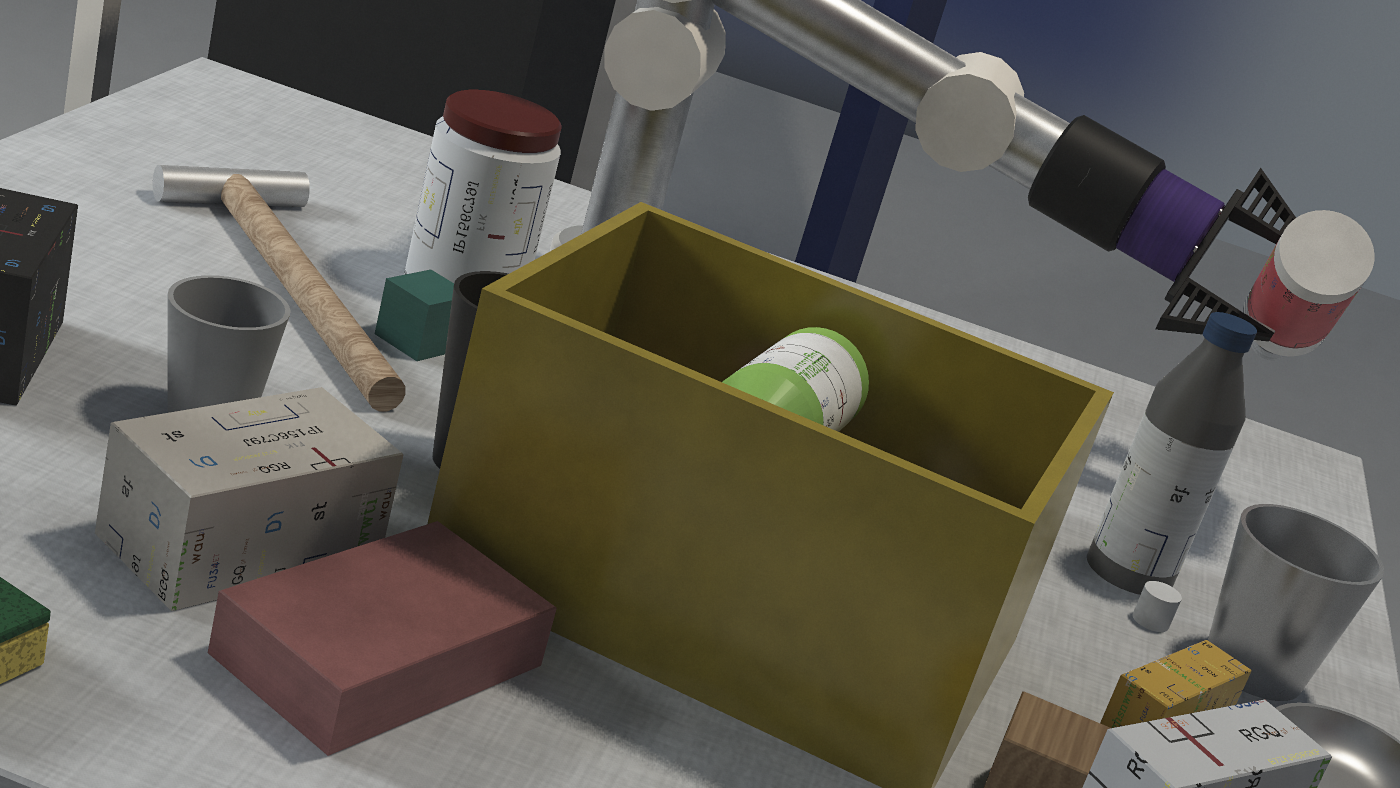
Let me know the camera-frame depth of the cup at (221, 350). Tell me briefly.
Approximately 106.5 centimetres.
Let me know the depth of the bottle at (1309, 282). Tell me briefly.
Approximately 124.1 centimetres.
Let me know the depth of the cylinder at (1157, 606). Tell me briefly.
Approximately 118.4 centimetres.
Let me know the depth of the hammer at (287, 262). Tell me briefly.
Approximately 129.0 centimetres.
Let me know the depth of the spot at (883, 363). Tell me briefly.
Approximately 110.2 centimetres.
